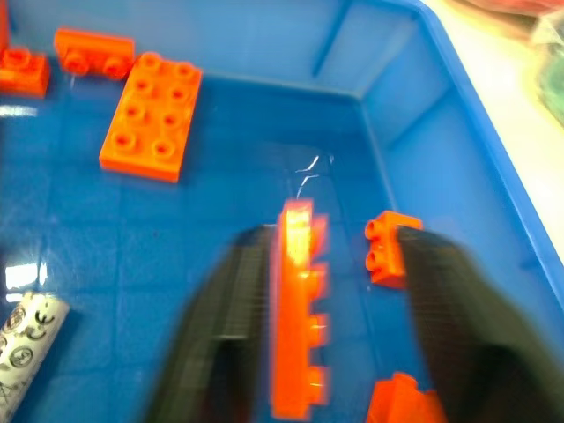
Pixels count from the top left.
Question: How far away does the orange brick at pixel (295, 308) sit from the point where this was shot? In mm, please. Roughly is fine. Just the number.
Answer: 108

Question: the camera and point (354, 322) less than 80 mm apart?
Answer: no

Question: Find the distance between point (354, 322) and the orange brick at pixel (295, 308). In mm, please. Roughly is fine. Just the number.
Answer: 58

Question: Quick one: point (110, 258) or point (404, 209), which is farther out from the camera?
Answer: point (404, 209)

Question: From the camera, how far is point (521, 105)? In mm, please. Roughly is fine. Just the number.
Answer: 295

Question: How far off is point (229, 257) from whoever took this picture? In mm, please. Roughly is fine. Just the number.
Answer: 81

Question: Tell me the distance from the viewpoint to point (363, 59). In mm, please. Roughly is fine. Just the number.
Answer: 211

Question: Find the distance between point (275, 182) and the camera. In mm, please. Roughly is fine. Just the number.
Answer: 182

